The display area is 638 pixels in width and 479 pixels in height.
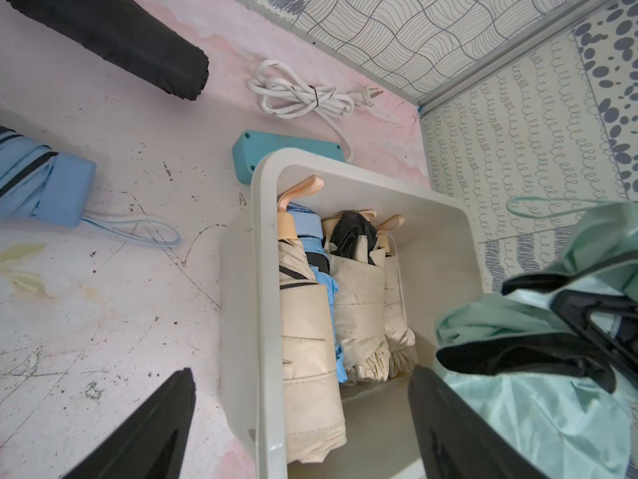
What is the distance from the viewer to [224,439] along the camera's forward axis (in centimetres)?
25.4

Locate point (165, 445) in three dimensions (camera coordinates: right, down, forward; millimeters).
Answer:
(-46, 57, 78)

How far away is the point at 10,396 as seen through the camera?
6.81 inches

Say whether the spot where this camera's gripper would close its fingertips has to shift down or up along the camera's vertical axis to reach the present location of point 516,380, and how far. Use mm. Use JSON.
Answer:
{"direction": "down", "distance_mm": 32}

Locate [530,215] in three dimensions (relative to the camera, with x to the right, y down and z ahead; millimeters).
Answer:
(397, -44, 532)

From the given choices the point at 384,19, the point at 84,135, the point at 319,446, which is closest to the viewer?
the point at 319,446

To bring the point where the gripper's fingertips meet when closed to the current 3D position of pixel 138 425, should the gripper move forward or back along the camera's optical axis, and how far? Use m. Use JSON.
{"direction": "back", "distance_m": 0.029}

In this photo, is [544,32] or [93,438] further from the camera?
[544,32]

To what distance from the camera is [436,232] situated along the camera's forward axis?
36.3 cm

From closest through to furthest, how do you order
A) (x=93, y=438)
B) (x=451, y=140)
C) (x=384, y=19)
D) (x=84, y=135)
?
1. (x=93, y=438)
2. (x=84, y=135)
3. (x=384, y=19)
4. (x=451, y=140)

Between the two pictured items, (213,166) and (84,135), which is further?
(213,166)

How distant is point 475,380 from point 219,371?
8.54 inches

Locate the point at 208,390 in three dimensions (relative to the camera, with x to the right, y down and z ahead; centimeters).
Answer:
(-10.6, 13.4, 25.2)

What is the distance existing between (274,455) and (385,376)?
0.156m

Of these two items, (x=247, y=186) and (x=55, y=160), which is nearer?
(x=55, y=160)

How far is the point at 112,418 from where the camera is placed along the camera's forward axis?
205 mm

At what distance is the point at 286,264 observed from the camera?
0.196 m

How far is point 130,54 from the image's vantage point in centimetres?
22.5

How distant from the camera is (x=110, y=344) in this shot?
8.33 inches

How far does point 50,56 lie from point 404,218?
1.255 ft

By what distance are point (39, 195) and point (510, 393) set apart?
33.9cm

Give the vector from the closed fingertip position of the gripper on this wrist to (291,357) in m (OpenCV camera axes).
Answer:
(-0.012, 0.024, 0.081)

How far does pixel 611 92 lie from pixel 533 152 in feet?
0.388

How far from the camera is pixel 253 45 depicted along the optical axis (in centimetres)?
36.2

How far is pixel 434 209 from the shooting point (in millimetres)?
316

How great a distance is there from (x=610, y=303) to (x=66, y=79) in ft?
1.419

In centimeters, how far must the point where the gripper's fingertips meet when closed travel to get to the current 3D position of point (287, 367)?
8.4
